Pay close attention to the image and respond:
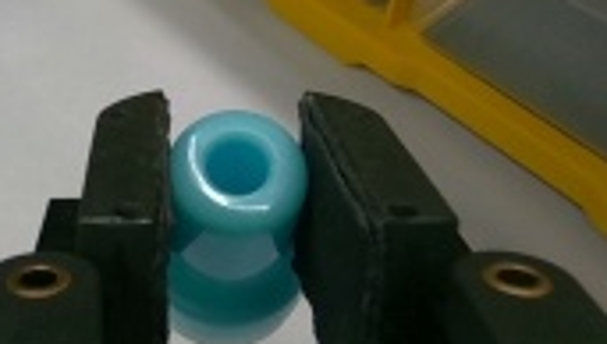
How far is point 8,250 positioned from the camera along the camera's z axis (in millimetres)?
270

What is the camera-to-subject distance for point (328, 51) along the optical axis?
34.3cm

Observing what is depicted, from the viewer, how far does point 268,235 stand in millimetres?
94

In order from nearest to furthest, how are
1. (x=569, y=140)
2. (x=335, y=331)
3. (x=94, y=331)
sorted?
(x=94, y=331) < (x=335, y=331) < (x=569, y=140)

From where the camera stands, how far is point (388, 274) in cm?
7.9

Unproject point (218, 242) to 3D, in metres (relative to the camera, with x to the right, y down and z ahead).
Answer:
(-0.011, 0.008, 0.093)

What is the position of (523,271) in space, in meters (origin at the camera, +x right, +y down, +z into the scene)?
(0.020, 0.009, 0.077)

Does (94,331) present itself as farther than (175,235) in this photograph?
No

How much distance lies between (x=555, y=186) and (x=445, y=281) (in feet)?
0.763

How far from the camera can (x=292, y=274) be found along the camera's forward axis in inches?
4.09

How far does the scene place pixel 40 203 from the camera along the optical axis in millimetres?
284

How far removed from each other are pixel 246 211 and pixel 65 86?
25.3 cm

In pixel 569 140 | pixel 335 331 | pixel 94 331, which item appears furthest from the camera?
pixel 569 140

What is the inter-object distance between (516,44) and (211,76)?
0.123 metres

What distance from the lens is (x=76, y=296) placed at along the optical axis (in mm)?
66

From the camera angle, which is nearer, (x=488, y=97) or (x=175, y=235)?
(x=175, y=235)

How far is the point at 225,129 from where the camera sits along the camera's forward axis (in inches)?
3.78

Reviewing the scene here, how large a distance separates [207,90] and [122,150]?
0.243 meters

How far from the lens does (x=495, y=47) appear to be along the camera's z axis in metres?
0.296

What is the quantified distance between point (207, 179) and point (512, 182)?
0.233 m

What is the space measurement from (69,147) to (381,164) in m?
0.238

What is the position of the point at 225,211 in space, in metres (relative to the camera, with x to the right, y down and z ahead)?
(-0.010, 0.005, 0.092)
